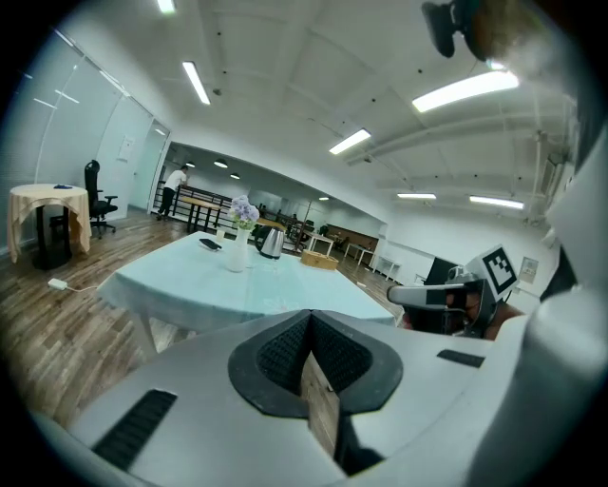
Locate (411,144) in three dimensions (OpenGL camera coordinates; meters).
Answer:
(2.127, 1.987, -2.205)

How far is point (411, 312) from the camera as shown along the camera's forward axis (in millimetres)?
173

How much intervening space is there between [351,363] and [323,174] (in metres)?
4.63

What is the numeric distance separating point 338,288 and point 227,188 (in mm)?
5280

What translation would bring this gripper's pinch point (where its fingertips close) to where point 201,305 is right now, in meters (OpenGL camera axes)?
(-0.314, -0.134, -0.233)

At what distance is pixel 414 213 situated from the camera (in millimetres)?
4413

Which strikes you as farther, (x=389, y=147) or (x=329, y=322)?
(x=389, y=147)

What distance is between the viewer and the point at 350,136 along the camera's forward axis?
217.5 centimetres

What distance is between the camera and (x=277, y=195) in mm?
5098

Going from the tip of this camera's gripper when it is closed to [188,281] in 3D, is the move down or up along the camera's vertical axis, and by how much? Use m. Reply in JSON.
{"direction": "down", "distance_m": 0.082}

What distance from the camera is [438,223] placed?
3.61 metres

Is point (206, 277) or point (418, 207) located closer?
point (206, 277)

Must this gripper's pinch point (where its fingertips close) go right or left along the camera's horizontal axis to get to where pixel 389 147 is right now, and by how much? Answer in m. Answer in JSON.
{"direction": "right", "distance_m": 1.919}

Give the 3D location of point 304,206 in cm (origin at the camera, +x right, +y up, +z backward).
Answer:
(-10.9, 135.4, -549.9)

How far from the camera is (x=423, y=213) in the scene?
4130mm

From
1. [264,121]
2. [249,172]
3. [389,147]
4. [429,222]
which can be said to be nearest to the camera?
[389,147]

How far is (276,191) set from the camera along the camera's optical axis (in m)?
5.07

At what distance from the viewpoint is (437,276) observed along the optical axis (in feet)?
5.36

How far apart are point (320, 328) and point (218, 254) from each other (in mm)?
784

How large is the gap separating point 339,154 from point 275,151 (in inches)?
75.98

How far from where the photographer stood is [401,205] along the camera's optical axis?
16.289ft

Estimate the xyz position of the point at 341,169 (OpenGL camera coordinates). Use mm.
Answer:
(1108, 2327, -4307)

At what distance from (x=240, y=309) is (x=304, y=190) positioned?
539.1cm

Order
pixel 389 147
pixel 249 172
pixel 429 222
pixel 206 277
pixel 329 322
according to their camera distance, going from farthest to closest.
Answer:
1. pixel 249 172
2. pixel 429 222
3. pixel 389 147
4. pixel 206 277
5. pixel 329 322

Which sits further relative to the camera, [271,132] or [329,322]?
[271,132]

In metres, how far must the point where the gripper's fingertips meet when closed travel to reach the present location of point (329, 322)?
0.03

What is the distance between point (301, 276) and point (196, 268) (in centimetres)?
55.5
